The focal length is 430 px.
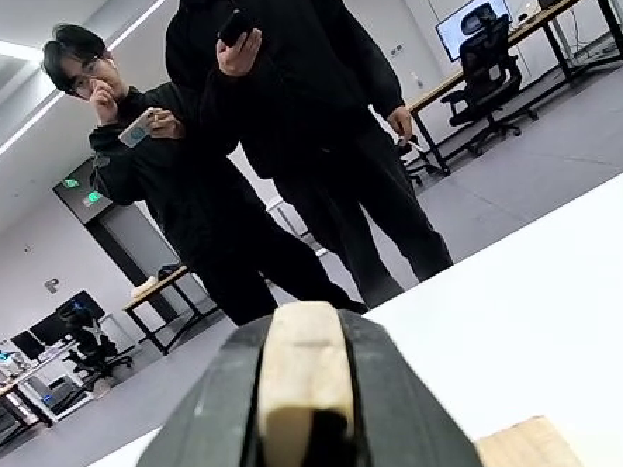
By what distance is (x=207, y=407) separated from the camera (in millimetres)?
65

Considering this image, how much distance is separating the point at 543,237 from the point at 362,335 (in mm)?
356

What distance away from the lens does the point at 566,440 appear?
185 mm

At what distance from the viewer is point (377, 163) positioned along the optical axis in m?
1.162

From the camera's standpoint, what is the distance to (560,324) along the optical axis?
0.875ft

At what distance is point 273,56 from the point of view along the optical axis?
1083 mm

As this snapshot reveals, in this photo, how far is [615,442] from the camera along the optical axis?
176 mm

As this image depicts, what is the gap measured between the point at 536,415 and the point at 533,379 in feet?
0.094

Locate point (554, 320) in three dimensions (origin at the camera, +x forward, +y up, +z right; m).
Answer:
(0.272, -0.057, 0.160)

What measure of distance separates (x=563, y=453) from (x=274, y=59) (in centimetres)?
106.1

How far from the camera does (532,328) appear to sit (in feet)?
0.913

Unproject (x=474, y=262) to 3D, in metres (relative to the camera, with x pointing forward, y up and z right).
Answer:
(0.403, -0.028, 0.157)

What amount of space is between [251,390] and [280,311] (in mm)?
23

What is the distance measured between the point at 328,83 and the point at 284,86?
109 mm

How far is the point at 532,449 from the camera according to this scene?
0.190 meters

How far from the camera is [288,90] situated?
3.585 feet

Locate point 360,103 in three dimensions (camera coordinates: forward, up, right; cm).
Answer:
(113.5, 33.4, 12.8)
